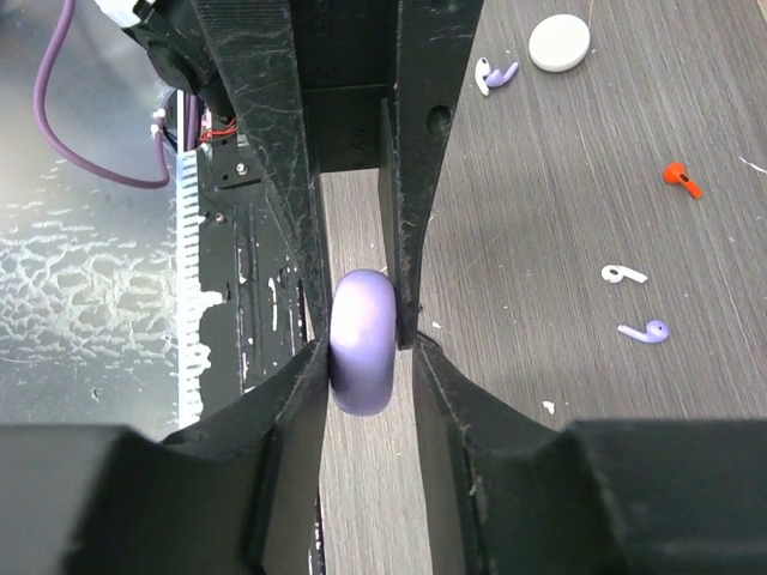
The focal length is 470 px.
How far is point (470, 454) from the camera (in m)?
0.07
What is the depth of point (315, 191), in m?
0.14
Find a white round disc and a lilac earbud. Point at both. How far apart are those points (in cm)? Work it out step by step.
White round disc: at (557, 47), depth ≈ 39.7 cm
Lilac earbud: at (656, 334), depth ≈ 33.7 cm
Gap across the image ≈ 24.4 cm
Depth gap = 39.7 - 33.7 = 6.0 cm
Distance = √(gap across the image² + depth gap²) = √(24.4² + 6.0²) = 25.1 cm
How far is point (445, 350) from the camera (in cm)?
38.4
